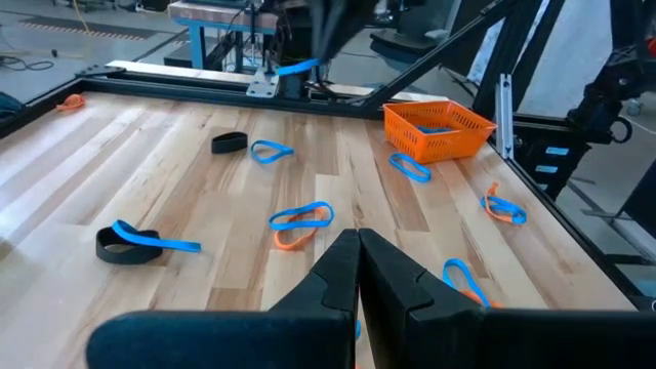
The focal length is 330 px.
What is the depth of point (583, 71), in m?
2.321
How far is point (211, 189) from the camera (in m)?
0.394
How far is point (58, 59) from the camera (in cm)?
303.0
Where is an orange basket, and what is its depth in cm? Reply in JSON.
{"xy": [454, 144], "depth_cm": 50.1}
